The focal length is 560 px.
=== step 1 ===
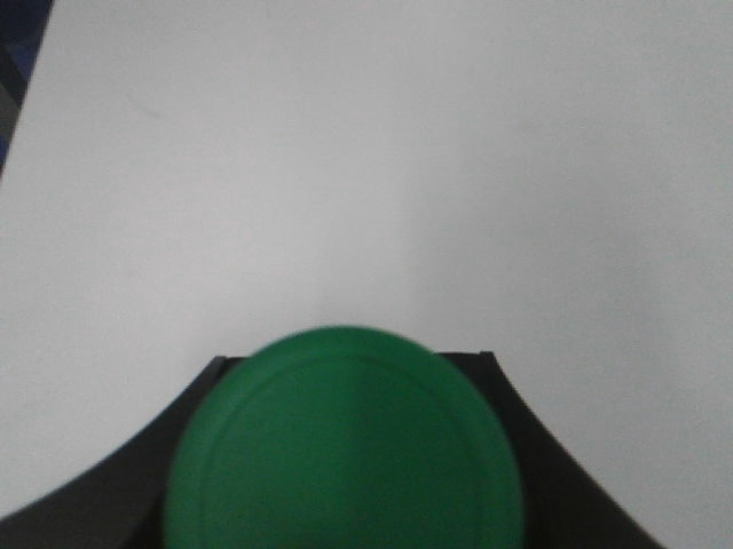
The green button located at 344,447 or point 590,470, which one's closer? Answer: the green button located at 344,447
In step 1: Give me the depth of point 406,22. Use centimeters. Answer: approx. 25.2 cm
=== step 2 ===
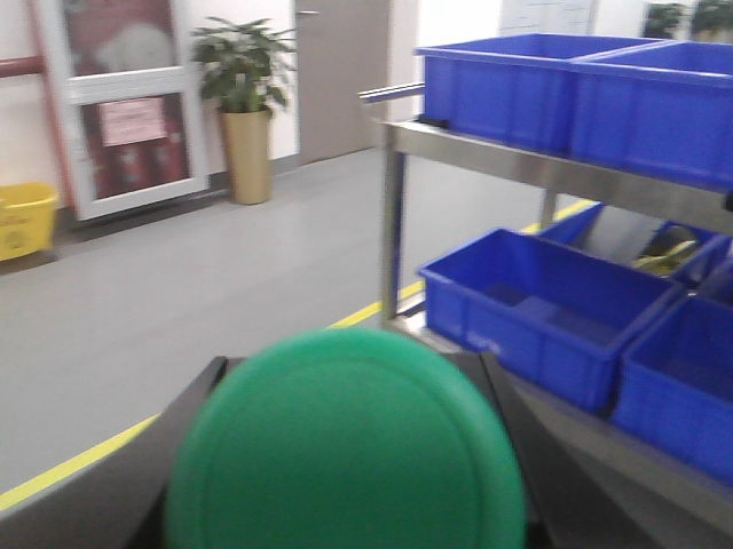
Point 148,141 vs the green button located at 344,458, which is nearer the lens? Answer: the green button located at 344,458
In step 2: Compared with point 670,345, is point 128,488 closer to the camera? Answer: yes
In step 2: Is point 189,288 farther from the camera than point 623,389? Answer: yes
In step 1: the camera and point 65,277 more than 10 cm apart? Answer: yes
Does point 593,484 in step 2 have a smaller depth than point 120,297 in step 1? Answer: yes
